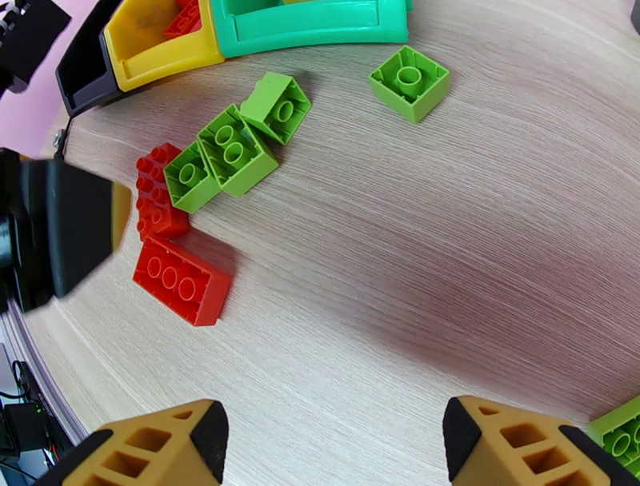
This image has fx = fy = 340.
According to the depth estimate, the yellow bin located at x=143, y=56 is 19.9 centimetres from the camera.
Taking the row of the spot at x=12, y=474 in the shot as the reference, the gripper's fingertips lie above it.
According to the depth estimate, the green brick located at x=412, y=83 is 15.2 centimetres from the camera.
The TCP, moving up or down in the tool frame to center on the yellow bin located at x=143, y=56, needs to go 13.2 centimetres up.
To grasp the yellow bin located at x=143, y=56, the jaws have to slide left.
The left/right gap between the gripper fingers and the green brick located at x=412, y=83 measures 4.0 centimetres to the right.
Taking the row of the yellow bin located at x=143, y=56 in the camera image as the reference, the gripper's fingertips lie below it.
